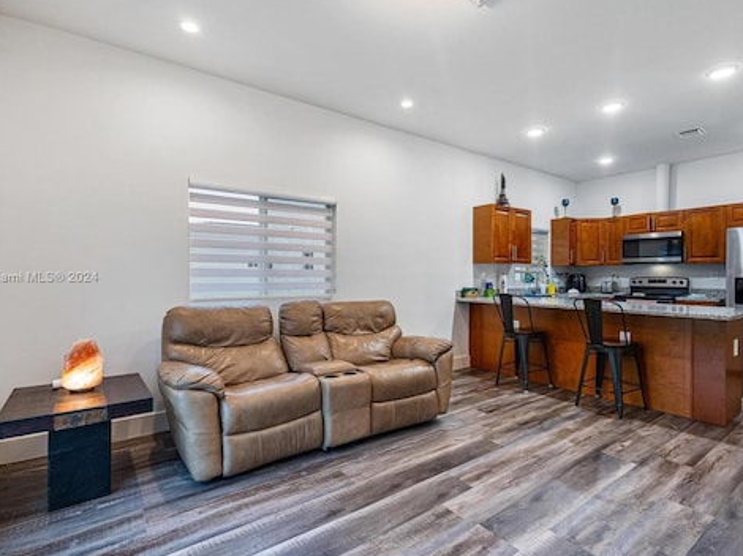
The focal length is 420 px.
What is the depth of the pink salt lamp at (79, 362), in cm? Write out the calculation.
Endpoints: (81, 339), (81, 391)
Actual size ~ 31.8 cm
Size in the image = 391 - 339 = 52 px
Distance from the camera = focal length * actual size / size in the image = 420 * 31.8 / 52 = 256.8 cm
